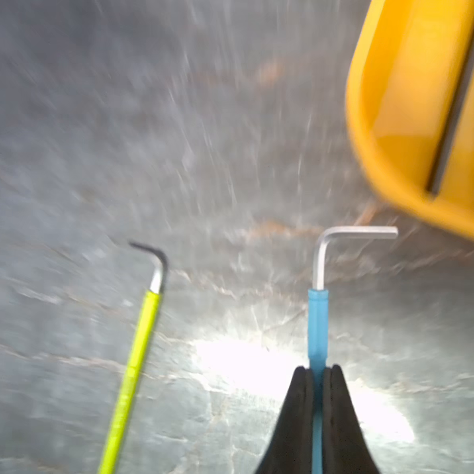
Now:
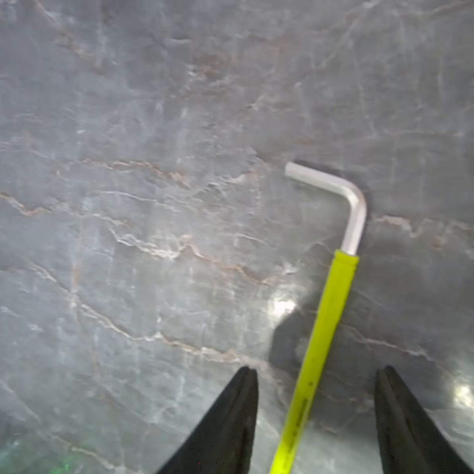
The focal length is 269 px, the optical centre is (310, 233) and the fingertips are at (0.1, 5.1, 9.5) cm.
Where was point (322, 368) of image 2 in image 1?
[142, 359]
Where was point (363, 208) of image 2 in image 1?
[162, 267]
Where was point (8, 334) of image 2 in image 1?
out of view
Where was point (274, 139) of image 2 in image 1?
[119, 232]
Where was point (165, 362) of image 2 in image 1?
[48, 372]
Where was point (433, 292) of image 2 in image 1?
[200, 309]
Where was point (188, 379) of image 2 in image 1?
[63, 380]
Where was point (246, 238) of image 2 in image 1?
[103, 287]
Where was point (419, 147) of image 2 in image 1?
[190, 236]
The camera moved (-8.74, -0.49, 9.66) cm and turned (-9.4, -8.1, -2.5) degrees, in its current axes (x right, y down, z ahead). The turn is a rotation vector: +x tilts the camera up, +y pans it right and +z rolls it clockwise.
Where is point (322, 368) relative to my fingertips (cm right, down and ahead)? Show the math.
Same point in image 1: (142, 359)
Lens distortion: small
Corrected for the turn = (142, 359) rotated by (9.4, 8.1, 2.5) degrees = (195, 296)
Disparity in x = 195 − 322 = -127 px
Pixels from centre = 195 − 310 = -115 px
Depth = (focal length × move right − pixels from centre × move ahead) / disparity = (269 × (-8.74) − (-115) × 9.66) / (-127) = (-2351.06 − (-1110.9)) / (-127) = -1240.16 / (-127) = 9.8 cm
Right of the camera ≈ 0.4 cm
Down from the camera ≈ 4.6 cm
Offset = (right, down, depth) − fingertips = (0.4, 4.6, 9.8) − (0.1, 5.1, 9.5) = (0.3, -0.5, 0.3) cm
Between the fingers? yes
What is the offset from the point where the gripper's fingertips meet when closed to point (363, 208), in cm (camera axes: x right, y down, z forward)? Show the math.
Same point in image 1: (162, 267)
Lens distortion: small
Corrected for the turn = (162, 267) rotated by (9.4, 8.1, 2.5) degrees = (209, 217)
Disparity in x = 209 − 363 = -154 px
Pixels from centre = 209 − 310 = -101 px
Depth = (focal length × move right − pixels from centre × move ahead) / disparity = (269 × (-8.74) − (-101) × 9.66) / (-154) = (-2351.06 − (-975.66)) / (-154) = -1375.4 / (-154) = 8.9 cm
Right of the camera = (x − centre x) × depth / focal length = (363 − 310) × 8.9 / 269 = 1.8 cm
Down from the camera = (y − centre y) × depth / focal length = (208 − 233) × 8.9 / 269 = -0.8 cm
Offset = (right, down, depth) − fingertips = (1.8, -0.8, 8.9) − (0.1, 5.1, 9.5) = (1.7, -5.9, -0.6) cm
Between the fingers? no
